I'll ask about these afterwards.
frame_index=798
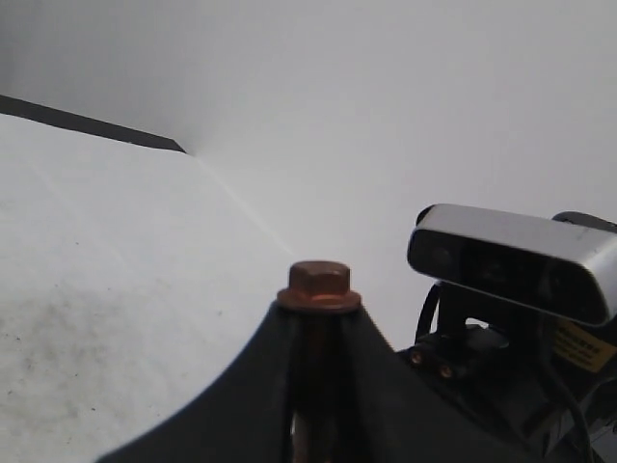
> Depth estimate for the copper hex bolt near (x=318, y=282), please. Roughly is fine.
About 11 cm
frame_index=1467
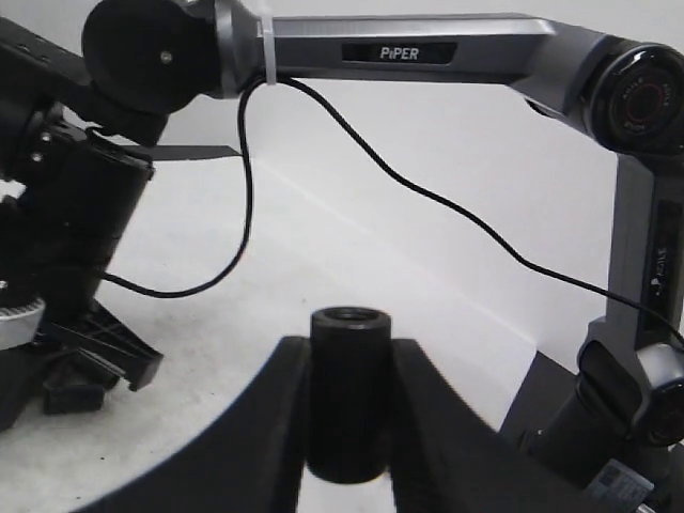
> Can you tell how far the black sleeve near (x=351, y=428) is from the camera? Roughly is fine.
About 10 cm
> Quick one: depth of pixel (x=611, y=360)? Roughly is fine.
About 44 cm
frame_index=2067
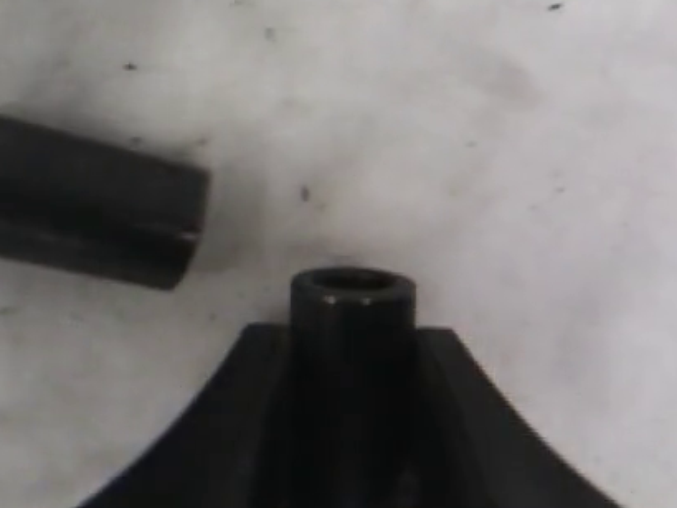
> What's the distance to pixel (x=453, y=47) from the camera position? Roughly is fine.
About 13 cm
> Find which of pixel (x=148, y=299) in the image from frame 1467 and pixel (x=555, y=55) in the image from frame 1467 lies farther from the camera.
Pixel (x=148, y=299) in the image from frame 1467
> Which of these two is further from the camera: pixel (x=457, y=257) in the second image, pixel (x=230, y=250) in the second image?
Pixel (x=457, y=257) in the second image
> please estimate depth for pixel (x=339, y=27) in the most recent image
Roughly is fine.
About 13 cm
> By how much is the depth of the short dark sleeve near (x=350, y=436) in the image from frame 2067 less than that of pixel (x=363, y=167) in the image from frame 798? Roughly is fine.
60 cm
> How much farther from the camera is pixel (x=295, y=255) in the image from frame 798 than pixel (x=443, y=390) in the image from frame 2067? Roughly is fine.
67 cm
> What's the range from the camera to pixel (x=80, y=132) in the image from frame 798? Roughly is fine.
About 67 cm
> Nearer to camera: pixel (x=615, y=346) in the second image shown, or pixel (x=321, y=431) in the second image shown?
Pixel (x=321, y=431) in the second image shown
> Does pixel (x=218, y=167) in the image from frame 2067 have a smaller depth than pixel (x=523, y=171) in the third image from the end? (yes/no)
Yes
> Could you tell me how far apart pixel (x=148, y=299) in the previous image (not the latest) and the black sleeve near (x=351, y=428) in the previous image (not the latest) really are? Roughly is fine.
About 44 cm
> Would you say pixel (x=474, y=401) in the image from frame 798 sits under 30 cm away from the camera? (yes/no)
Yes
